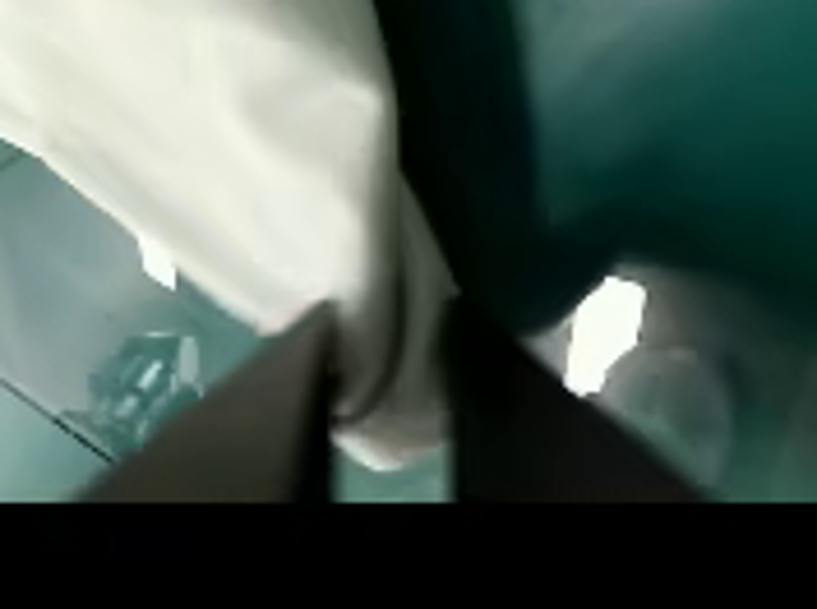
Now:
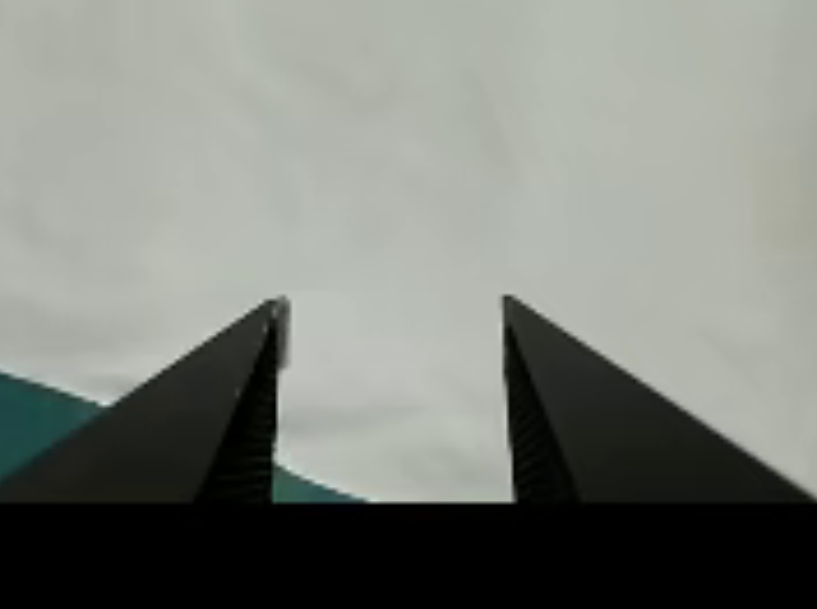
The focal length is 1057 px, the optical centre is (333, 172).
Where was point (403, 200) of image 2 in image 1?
out of view
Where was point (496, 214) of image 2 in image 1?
out of view
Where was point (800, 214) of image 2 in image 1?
out of view
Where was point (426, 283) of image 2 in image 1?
out of view
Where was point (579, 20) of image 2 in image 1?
out of view
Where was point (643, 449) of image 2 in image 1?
on the gripper
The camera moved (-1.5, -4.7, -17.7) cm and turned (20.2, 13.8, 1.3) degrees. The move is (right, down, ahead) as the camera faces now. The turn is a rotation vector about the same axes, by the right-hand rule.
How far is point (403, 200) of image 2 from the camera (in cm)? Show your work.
Match in image 1: out of view, so can't triangulate
Depth ≈ 29.5 cm
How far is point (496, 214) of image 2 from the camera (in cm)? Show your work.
Match in image 1: out of view, so can't triangulate
Depth ≈ 28.5 cm
